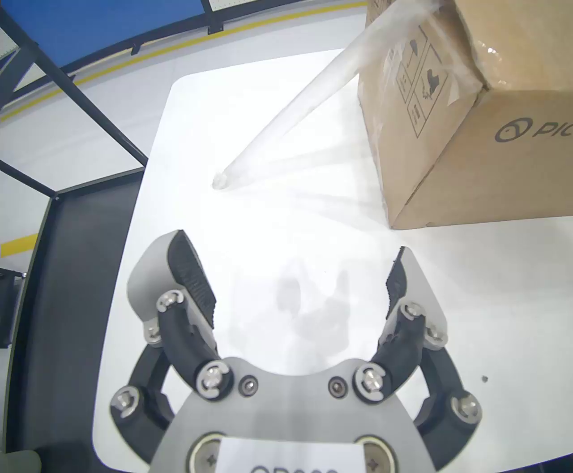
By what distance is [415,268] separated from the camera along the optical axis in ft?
0.338

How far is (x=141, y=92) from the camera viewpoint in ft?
5.076

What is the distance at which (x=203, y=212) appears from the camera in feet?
0.942

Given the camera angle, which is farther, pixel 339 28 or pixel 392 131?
pixel 339 28

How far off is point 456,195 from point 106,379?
396 mm

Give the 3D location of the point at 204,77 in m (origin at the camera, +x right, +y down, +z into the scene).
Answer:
(-0.167, -0.312, 0.402)

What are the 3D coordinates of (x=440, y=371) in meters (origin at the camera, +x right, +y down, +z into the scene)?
(0.054, 0.049, 0.073)

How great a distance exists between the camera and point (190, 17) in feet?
5.401

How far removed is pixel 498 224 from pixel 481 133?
0.556ft

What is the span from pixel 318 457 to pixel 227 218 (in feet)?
0.852

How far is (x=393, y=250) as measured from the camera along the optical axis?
0.231m

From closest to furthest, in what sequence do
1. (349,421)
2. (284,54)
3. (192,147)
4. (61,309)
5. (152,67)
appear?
(349,421)
(192,147)
(61,309)
(284,54)
(152,67)

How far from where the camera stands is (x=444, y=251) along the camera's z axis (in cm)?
22.2

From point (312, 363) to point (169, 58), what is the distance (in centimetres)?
239.7

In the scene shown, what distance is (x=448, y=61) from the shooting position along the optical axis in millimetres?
110

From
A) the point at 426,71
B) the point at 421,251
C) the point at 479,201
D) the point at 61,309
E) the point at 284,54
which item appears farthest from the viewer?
the point at 284,54

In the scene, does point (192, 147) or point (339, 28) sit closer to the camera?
point (192, 147)

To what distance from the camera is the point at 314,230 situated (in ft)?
0.835

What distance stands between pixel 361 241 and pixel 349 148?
136 millimetres

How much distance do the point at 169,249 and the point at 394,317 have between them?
9.9 centimetres

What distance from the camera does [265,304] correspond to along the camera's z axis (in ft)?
0.756

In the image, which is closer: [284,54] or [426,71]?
[426,71]

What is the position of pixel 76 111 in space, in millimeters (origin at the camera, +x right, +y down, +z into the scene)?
(-1707, -1000, 1568)
